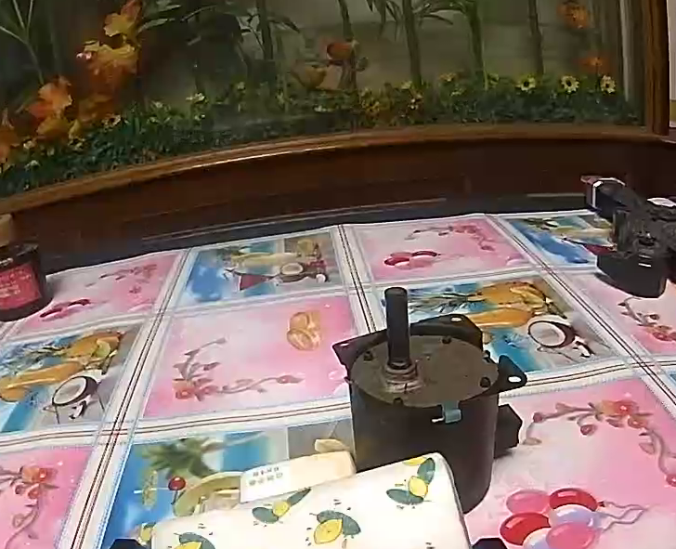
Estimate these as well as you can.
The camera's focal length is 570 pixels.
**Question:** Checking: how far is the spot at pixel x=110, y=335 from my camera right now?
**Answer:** Approximately 38.6 cm.

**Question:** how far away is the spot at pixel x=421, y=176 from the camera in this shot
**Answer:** Approximately 120.9 cm.

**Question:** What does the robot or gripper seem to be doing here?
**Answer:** Apparently handling a lemon-patterned object over the table

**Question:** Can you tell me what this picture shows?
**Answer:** A black cylindrical device with a shaft on top stands on a table with a colorful fruit-and-flower patterned tablecloth, behind a white lemon-print object, with a dark bottle or jar, some black equipment and a glass panel with plants in the background.

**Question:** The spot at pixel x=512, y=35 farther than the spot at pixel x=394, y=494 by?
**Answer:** Approximately 112.7 cm.

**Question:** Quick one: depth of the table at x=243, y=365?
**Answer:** Approximately 33.2 cm.

